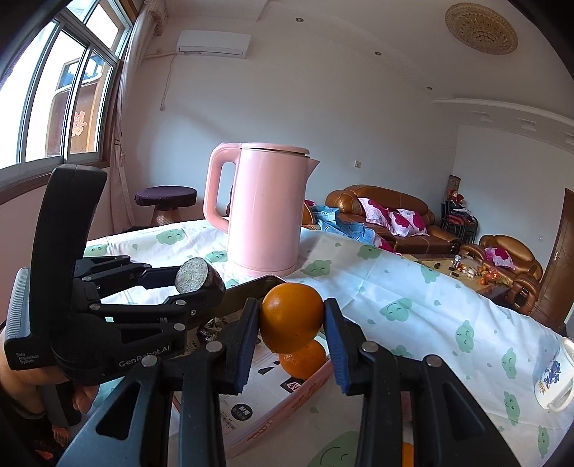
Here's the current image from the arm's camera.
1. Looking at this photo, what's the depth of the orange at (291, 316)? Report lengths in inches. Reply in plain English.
Looking through the camera, the orange at (291, 316) is about 4.1 inches away.
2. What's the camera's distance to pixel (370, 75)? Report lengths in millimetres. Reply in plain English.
Measured from the camera, pixel (370, 75) is 2264 millimetres away.
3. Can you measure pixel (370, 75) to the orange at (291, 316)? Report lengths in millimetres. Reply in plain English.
As the crow flies, pixel (370, 75) to the orange at (291, 316) is 3473 millimetres.
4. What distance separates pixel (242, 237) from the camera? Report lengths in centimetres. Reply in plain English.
In camera coordinates, pixel (242, 237) has a depth of 37.5 centimetres.
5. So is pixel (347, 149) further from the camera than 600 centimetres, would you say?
no
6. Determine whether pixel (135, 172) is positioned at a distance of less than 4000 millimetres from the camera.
yes
